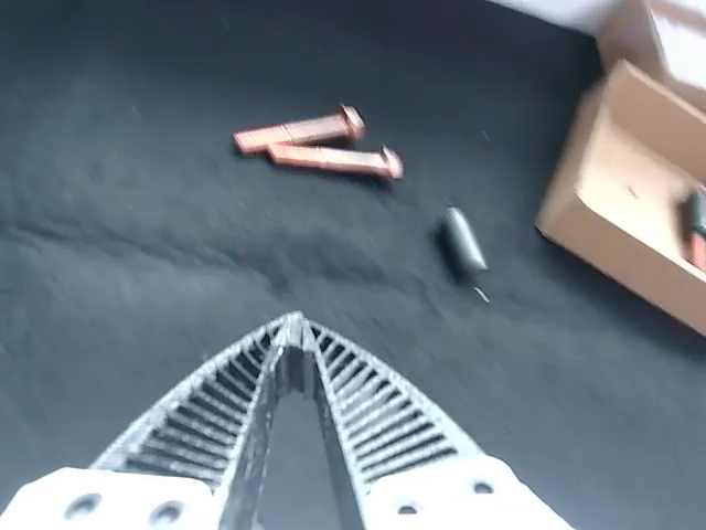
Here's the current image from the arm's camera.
From where the picture was taken, the point at [441, 61] is about 362 mm away.
Comparing the point at [596, 489] with the point at [96, 421], the nearer to the camera is the point at [96, 421].
The range from the camera to the point at [691, 352] is 317 mm.
The camera sees the point at [290, 73] at a depth of 310 mm.
The segment joining the point at [428, 447] and the point at [441, 61] has a length of 331 mm.
For the point at [428, 447] versus the point at [675, 328], the deeper object is the point at [675, 328].
